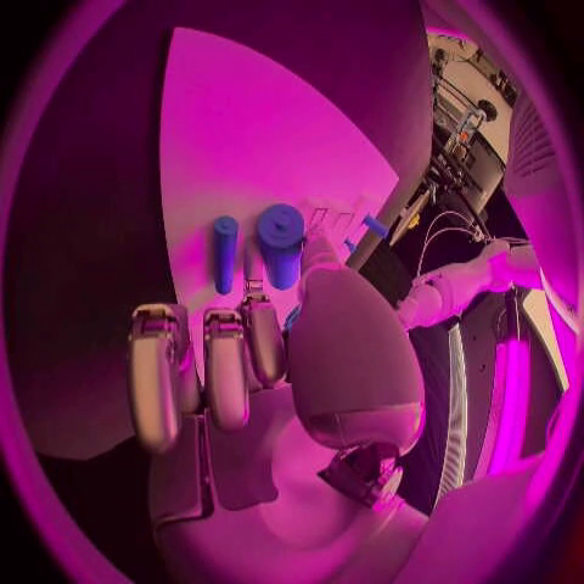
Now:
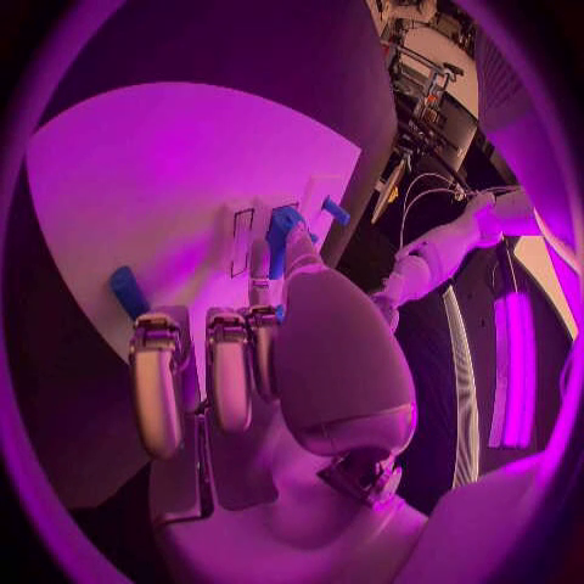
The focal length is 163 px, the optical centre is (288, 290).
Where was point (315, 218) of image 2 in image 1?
[356, 229]
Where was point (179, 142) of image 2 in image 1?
[297, 136]
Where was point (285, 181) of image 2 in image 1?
[346, 193]
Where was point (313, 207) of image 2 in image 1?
[357, 220]
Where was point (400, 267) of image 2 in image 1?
[416, 292]
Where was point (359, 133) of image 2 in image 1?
[401, 163]
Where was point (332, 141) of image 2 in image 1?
[382, 168]
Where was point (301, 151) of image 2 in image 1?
[362, 171]
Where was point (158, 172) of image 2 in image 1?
[277, 152]
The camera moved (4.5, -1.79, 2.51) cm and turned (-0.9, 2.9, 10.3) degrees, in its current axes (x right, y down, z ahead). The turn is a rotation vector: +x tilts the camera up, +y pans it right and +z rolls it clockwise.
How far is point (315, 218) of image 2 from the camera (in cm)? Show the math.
Match in image 1: (356, 229)
Lens distortion: too large to triangulate
Estimated depth ≈ 24.7 cm
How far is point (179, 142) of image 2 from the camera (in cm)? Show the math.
Match in image 1: (297, 136)
Lens distortion: too large to triangulate
Estimated depth ≈ 6.2 cm
